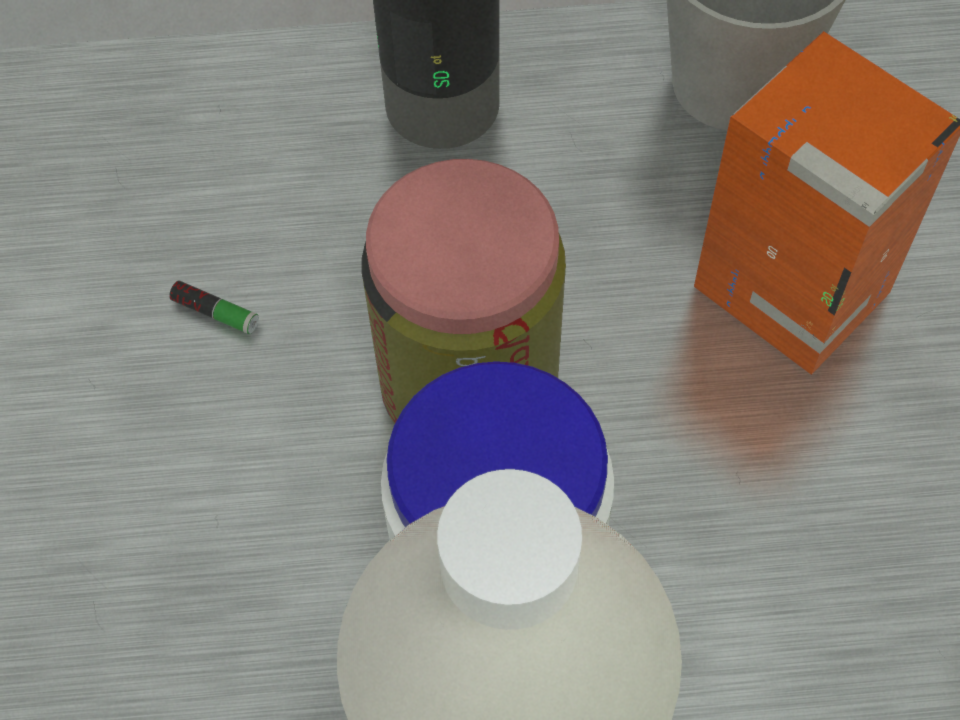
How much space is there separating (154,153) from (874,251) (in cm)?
36.5

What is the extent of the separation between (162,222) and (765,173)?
0.998 ft

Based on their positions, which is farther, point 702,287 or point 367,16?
point 367,16

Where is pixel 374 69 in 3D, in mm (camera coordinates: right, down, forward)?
(-56, -155, 760)

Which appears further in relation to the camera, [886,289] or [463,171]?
[886,289]

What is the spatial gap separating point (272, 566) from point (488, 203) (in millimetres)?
188

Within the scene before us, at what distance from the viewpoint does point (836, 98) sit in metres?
0.58

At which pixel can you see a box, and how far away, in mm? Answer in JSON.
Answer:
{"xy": [821, 198], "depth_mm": 569}

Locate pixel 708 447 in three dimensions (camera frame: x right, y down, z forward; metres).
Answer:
(0.104, 0.040, 0.649)

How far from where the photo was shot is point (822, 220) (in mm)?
579

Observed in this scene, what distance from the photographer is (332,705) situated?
0.59 m

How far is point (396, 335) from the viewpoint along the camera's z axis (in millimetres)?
564

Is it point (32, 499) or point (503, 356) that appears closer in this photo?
point (503, 356)

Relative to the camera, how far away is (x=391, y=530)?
491 mm

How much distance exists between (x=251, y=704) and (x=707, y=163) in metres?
0.35

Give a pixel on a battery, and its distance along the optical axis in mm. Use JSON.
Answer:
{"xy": [214, 307], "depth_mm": 677}

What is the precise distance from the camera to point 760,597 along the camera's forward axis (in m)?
0.61

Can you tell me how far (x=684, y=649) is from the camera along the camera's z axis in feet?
1.98

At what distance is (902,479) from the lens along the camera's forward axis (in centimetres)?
63.9
